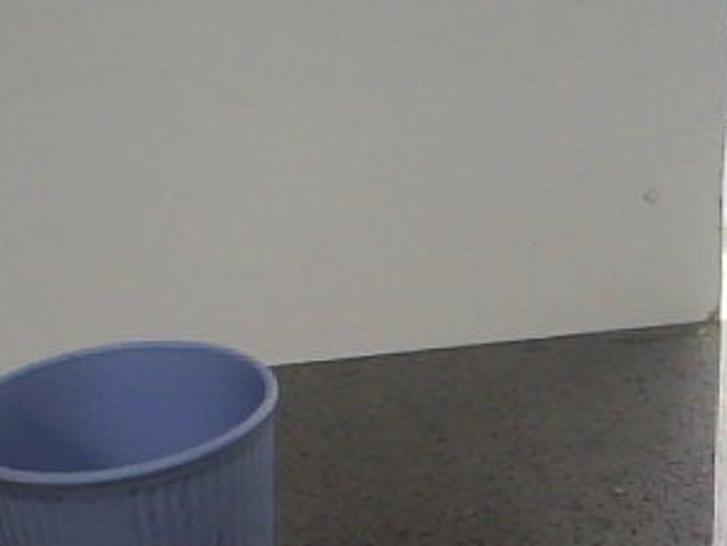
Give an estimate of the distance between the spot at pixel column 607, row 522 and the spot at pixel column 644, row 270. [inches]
around 7.4 in
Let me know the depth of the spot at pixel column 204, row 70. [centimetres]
around 54.5 cm
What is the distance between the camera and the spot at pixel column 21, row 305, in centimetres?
around 57.1 cm
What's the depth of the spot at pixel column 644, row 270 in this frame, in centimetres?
around 59.3 cm
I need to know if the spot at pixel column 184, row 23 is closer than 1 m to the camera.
yes
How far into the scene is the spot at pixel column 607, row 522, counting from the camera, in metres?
around 0.435 m
